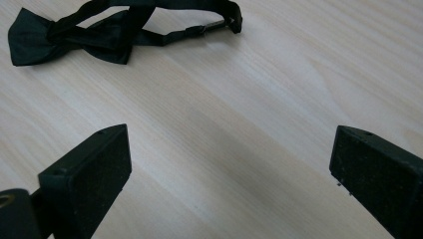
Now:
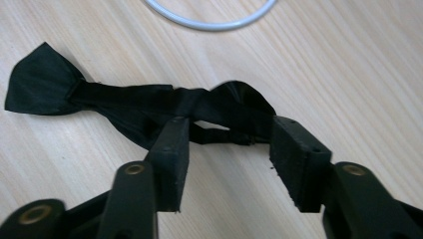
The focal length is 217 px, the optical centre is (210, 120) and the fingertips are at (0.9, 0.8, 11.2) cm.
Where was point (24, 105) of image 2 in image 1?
[23, 56]
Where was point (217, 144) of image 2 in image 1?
[179, 45]
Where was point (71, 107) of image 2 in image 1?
[54, 47]
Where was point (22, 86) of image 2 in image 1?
[18, 45]
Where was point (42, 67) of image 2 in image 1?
[24, 26]
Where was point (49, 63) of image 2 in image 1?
[29, 22]
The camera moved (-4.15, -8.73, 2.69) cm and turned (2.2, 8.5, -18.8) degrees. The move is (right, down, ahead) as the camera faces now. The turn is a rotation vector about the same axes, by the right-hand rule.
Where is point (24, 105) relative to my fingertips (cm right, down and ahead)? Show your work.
In image 1: (23, 56)
Lens distortion: small
With the camera's turn undone = (23, 56) rotated by (-2.2, -8.5, 18.8) degrees = (-1, -13)
Parallax in y = -13 - 105 = -118 px
Pixels from centre = -13 - 120 = -133 px
Depth = (focal length * move down - pixels from centre * move ahead) / parallax = (217 * (-8.73) - (-133) * 2.69) / (-118) = (-1894.41 - (-357.77)) / (-118) = -1536.64 / (-118) = 13.0 cm
Right of the camera ~ -11.3 cm
Down from the camera ~ -0.9 cm
Offset = (right, down, depth) - fingertips = (-11.3, -0.9, 13.0) - (0.9, 0.8, 11.2) = (-12.2, -1.7, 1.8) cm
Between the fingers? no
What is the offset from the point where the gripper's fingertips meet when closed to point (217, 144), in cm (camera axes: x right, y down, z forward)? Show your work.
In image 1: (179, 45)
Lens distortion: small
With the camera's turn undone = (179, 45) rotated by (-2.2, -8.5, 18.8) degrees = (172, 41)
Parallax in y = 41 - 144 = -103 px
Pixels from centre = 41 - 120 = -79 px
Depth = (focal length * move down - pixels from centre * move ahead) / parallax = (217 * (-8.73) - (-79) * 2.69) / (-103) = (-1894.41 - (-212.51)) / (-103) = -1681.9 / (-103) = 16.3 cm
Right of the camera = (x - centre x) * depth / focal length = (217 - 210) * 16.3 / 217 = 0.5 cm
Down from the camera = (y - centre y) * depth / focal length = (144 - 120) * 16.3 / 217 = 1.8 cm
Offset = (right, down, depth) - fingertips = (0.5, 1.8, 16.3) - (0.9, 0.8, 11.2) = (-0.4, 1.0, 5.1) cm
Between the fingers? no
